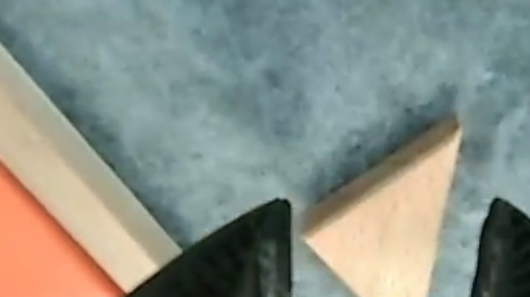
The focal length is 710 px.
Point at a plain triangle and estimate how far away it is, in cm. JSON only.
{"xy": [395, 232], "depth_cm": 12.6}
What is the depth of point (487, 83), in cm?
12.3
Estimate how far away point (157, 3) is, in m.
0.119
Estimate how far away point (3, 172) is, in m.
0.124
